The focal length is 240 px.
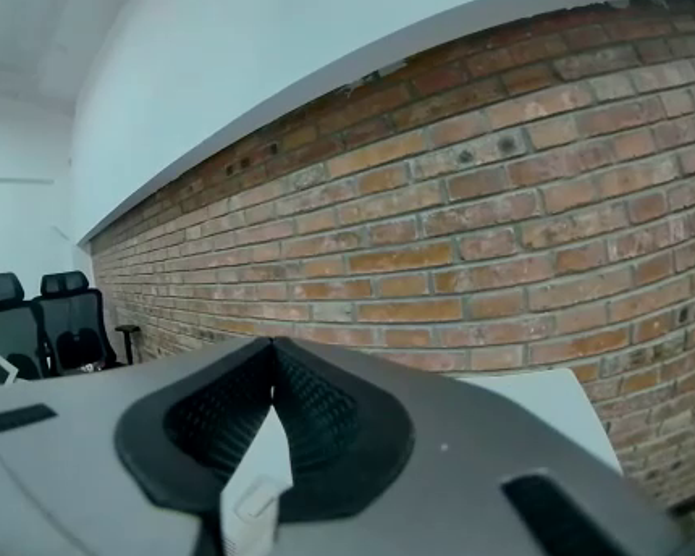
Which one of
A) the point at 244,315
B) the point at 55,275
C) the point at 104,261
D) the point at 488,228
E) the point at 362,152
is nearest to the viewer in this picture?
the point at 488,228

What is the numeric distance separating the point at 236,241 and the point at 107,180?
3.467 ft

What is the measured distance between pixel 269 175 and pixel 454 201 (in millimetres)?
476

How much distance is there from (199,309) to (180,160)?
0.58 metres

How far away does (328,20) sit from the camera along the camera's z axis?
32.3 cm

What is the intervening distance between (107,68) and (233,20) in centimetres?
155.1

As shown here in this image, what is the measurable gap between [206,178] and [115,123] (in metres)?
0.84

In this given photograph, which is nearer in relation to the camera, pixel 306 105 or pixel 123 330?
pixel 306 105

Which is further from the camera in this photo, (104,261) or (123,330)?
(104,261)

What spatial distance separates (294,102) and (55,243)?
285.1 cm

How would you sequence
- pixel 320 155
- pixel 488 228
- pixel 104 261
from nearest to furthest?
pixel 488 228 → pixel 320 155 → pixel 104 261

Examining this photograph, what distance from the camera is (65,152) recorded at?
4.145ft

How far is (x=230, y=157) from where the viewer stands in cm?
65.4

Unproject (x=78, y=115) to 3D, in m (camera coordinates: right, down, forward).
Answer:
(-2.720, -1.585, 1.152)

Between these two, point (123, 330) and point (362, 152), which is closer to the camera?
point (362, 152)

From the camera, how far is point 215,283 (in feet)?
2.60

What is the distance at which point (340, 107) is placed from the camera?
0.50 meters

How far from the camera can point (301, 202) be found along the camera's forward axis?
0.60 meters

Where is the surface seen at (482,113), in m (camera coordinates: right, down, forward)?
(0.286, -0.299, 0.407)

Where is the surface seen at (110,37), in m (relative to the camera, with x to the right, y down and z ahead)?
(-1.710, -1.794, 0.693)

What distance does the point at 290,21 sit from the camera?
1.129ft

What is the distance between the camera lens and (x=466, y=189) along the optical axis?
0.46 m

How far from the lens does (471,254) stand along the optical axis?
0.49 metres
